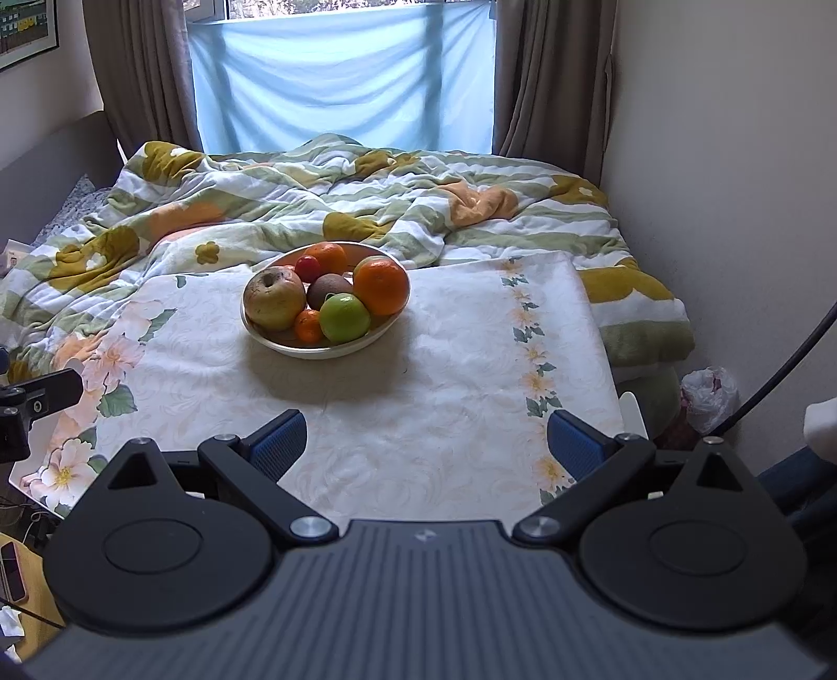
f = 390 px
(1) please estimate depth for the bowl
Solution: 40.2cm.
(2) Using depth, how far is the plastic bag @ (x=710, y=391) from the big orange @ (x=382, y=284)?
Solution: 74.5cm.
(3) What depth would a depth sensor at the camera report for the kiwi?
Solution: 42.1cm.
